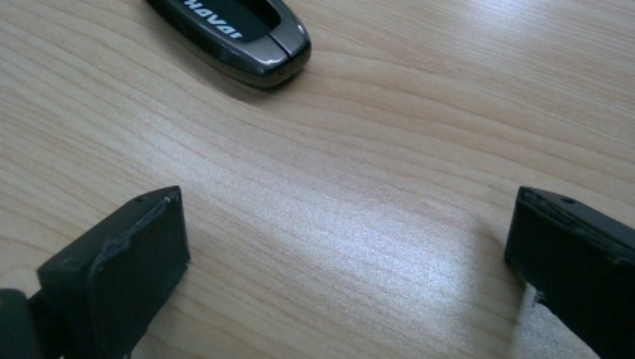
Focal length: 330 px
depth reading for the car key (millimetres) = 121
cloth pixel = No cloth in view
